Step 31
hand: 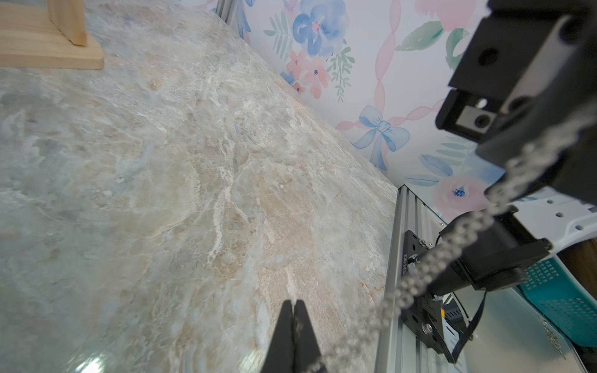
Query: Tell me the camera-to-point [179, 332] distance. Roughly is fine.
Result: 15 cm
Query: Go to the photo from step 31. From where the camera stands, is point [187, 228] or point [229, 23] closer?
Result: point [187, 228]
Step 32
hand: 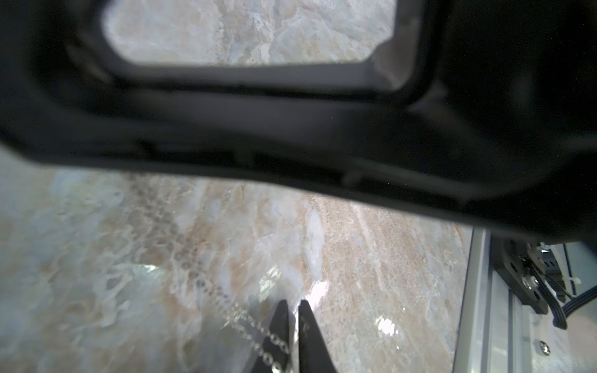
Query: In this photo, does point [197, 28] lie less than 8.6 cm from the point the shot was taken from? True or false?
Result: false
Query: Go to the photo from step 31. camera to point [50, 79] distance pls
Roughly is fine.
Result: 21 cm
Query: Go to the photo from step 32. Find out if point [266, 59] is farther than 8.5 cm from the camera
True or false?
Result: true
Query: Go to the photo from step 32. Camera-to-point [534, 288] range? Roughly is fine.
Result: 20 cm
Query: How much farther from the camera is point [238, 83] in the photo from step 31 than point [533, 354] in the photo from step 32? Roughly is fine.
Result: 24 cm
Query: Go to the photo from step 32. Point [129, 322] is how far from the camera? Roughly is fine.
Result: 7 cm
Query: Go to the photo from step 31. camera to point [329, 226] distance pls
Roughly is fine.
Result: 31 cm
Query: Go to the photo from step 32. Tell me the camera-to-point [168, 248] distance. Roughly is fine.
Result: 9 cm
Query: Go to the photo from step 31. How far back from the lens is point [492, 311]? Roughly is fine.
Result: 42 cm
